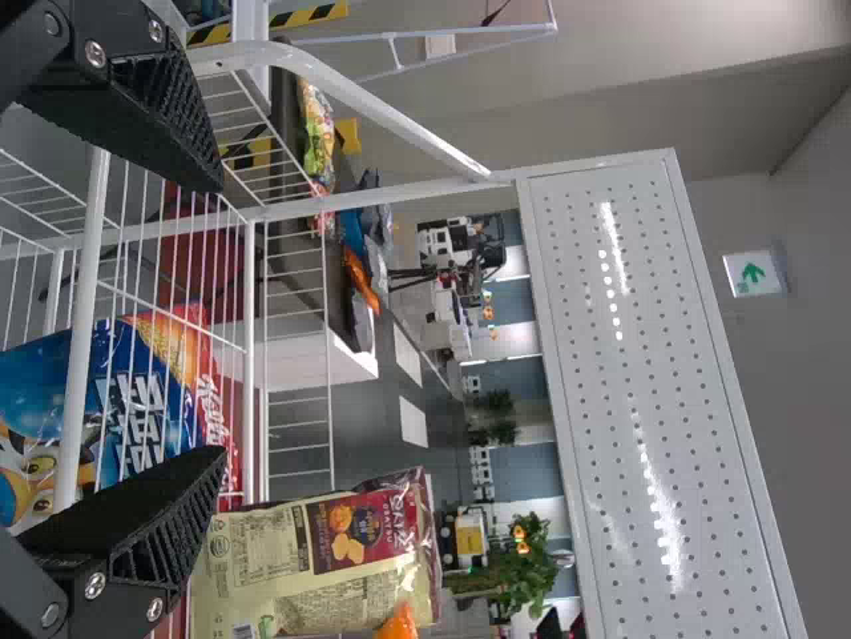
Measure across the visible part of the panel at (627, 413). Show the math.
Physical size ≈ 19.0 cm
Opposite edges: (556, 427), (740, 392)
Size in the image = √((740 - 556)² + (427 - 392)²) = 187 px
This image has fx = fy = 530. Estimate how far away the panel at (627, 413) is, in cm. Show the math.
Distance = focal length · physical size / size in the image = 530 · 19.0 / 187 = 53.9 cm
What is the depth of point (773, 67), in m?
1.828
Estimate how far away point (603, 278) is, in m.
0.577
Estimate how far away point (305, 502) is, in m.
0.484
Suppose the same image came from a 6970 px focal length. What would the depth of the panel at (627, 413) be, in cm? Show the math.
Distance = focal length · physical size / size in the image = 6970 · 19.0 / 187 = 708.2 cm
